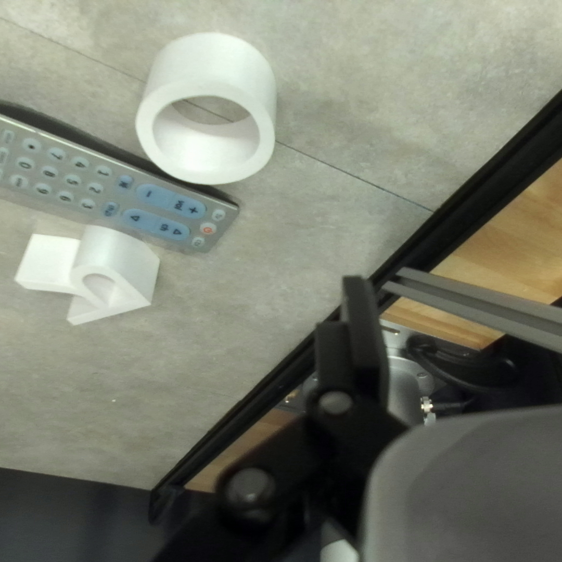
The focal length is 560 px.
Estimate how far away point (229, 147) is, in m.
0.301
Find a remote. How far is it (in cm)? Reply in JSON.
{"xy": [74, 176], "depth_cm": 30.7}
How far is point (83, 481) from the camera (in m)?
0.861
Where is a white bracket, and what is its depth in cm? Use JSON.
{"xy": [102, 266], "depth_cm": 34.5}
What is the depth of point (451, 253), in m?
0.373
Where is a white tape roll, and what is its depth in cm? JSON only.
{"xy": [206, 65], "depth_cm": 25.3}
